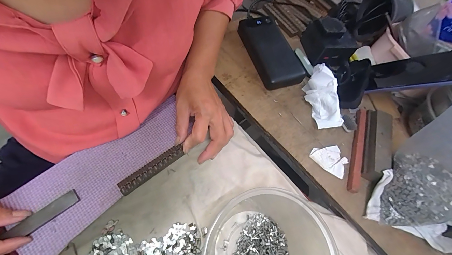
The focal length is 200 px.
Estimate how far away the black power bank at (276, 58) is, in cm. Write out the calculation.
Opposite edges: (254, 18), (288, 86)
True size ≈ 14.2 cm
Size in the image = √((288 − 254)² + (86 − 18)²) = 76 px
Distance = focal length × true size / size in the image = 200 × 14.2 / 76 = 37.4 cm
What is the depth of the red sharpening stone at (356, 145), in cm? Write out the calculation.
Opposite edges: (363, 109), (352, 192)
True size ≈ 13.3 cm
Size in the image = √((363 − 352)² + (192 − 109)²) = 84 px
Distance = focal length × true size / size in the image = 200 × 13.3 / 84 = 31.7 cm
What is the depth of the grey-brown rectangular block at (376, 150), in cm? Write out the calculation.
Opposite edges: (381, 111), (375, 181)
True size ≈ 10.8 cm
Size in the image = √((381 − 375)² + (181 − 111)²) = 70 px
Distance = focal length × true size / size in the image = 200 × 10.8 / 70 = 30.9 cm
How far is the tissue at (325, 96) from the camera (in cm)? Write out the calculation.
Opposite edges: (317, 64), (327, 128)
True size ≈ 10.4 cm
Size in the image = √((327 − 317)² + (128 − 64)²) = 65 px
Distance = focal length × true size / size in the image = 200 × 10.4 / 65 = 32.0 cm
